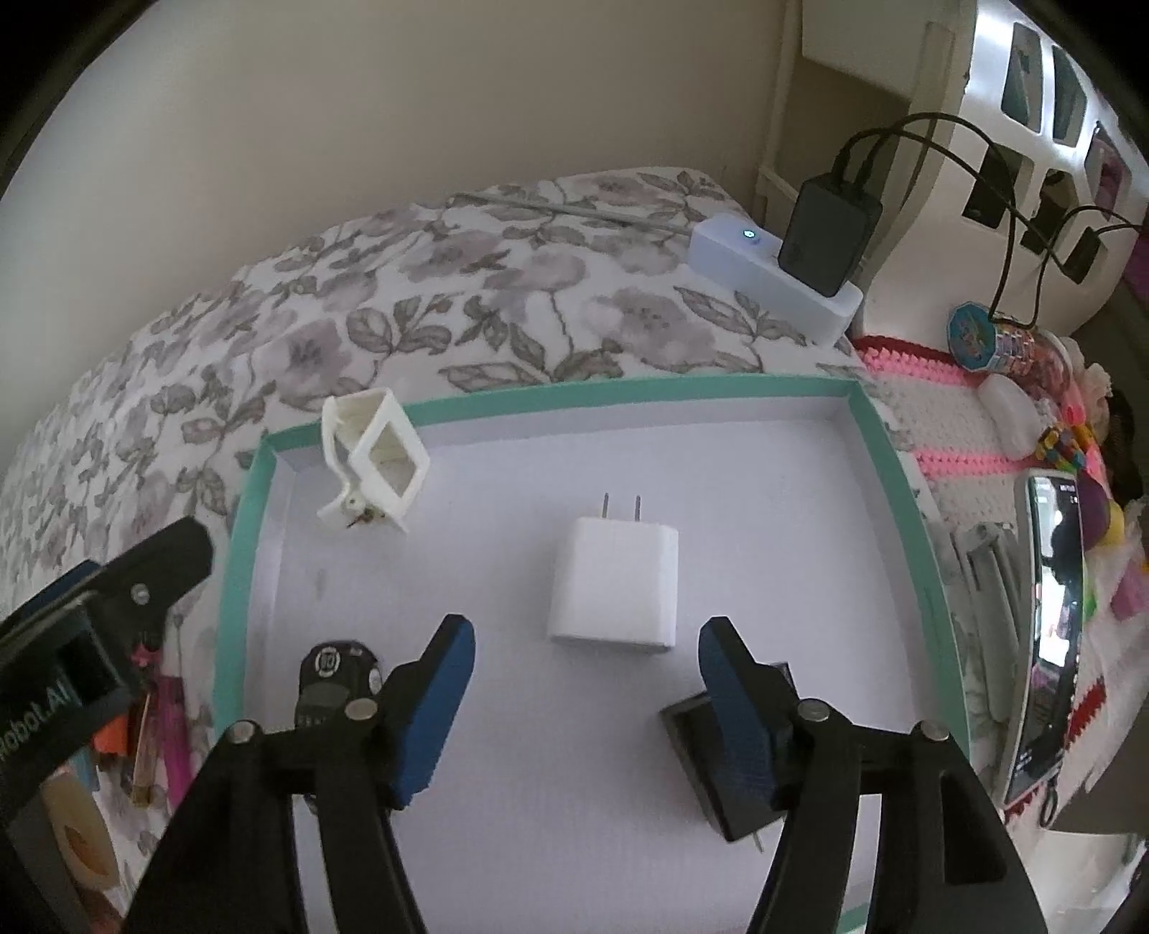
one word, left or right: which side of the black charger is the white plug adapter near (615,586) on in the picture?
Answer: left
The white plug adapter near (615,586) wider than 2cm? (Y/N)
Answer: Y
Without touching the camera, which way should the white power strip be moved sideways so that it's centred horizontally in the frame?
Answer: left
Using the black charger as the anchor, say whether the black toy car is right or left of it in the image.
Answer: left
